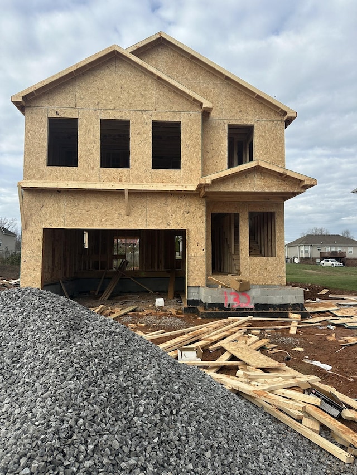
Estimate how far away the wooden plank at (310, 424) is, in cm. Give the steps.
Edges: (302, 418), (319, 428)
Real size ≈ 28.5 cm
Apparent size = sqrt((319 - 302)^2 + (428 - 418)^2) = 20 px
Focal length ≈ 280 px
Distance = focal length * real size / apparent size = 280 * 28.5 / 20 = 399.0 cm
